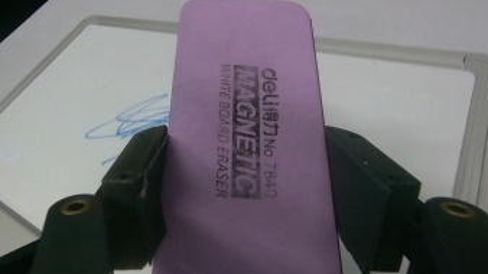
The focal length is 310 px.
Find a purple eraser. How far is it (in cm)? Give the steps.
Location: (249, 253)
Edge pixels: (168, 152), (325, 152)
Apparent span = 325 - 168 = 157 px
True span ≈ 4.4 cm
Depth = focal length × true span / apparent span = 310 × 4.4 / 157 = 8.7 cm
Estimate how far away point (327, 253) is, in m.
0.08
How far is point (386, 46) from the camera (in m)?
0.25
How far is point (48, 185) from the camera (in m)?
0.27
